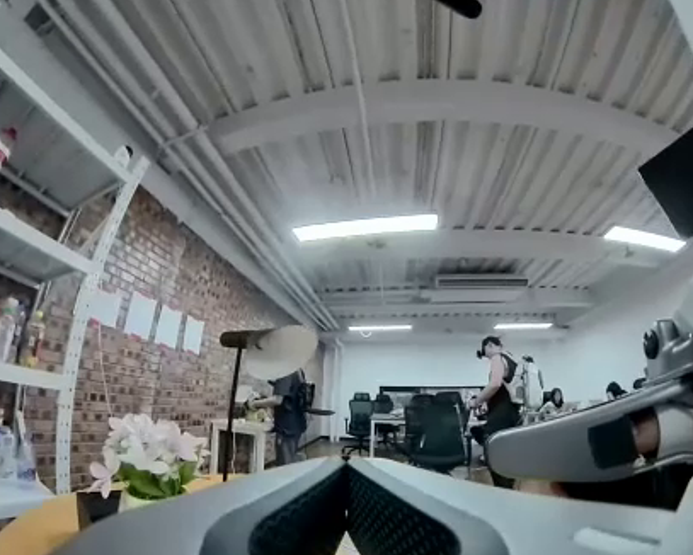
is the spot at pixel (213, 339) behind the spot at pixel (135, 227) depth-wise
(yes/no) Yes.
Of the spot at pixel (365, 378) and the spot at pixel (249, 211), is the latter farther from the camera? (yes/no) No.
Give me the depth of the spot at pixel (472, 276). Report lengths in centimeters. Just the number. 344
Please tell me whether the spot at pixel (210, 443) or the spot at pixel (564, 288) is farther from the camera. spot at pixel (564, 288)
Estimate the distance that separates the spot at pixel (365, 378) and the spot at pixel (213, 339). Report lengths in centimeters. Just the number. 343
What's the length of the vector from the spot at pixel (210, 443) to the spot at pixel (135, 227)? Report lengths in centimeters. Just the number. 191
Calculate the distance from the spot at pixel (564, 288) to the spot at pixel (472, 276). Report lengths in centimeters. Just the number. 218
